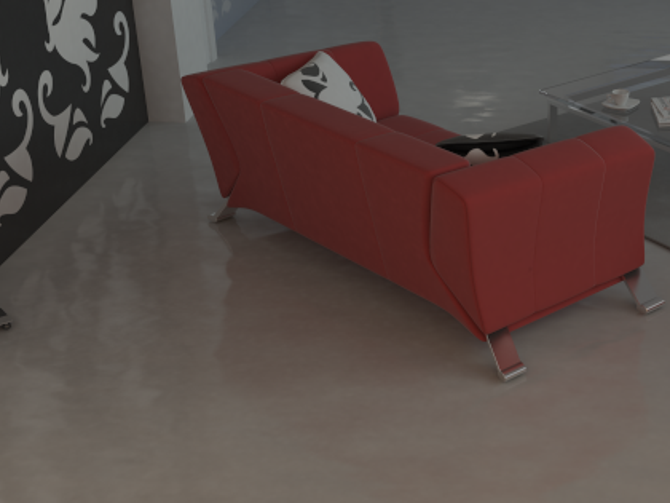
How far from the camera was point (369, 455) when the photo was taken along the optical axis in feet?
14.7

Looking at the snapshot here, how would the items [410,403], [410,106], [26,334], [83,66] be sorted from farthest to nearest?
1. [410,106]
2. [83,66]
3. [26,334]
4. [410,403]

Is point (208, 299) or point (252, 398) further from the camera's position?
point (208, 299)

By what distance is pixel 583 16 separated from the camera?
8760mm

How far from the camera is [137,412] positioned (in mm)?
4844

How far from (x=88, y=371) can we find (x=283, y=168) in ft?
3.51

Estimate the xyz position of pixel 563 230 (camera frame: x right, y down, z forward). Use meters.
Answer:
(0.80, -0.07, 4.92)

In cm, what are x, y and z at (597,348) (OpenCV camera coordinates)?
(94, 35, 499)

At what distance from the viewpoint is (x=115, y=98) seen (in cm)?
705

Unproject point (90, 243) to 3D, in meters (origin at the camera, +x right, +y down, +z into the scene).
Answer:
(-1.03, -0.03, 6.13)

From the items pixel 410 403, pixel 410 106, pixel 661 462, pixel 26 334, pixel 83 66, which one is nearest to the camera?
pixel 661 462

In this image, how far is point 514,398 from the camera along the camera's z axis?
4.73 metres

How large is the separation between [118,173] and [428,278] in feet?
7.65

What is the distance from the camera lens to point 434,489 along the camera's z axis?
4.30 meters

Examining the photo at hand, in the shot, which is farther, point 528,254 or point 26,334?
point 26,334

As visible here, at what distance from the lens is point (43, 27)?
6283 millimetres

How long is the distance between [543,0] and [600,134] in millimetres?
4335

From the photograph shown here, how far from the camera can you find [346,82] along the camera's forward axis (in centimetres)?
594

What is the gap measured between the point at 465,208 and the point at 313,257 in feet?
4.58

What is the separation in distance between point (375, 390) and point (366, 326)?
0.47 metres

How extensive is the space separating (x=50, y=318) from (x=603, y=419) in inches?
86.4

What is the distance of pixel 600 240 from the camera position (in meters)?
5.07
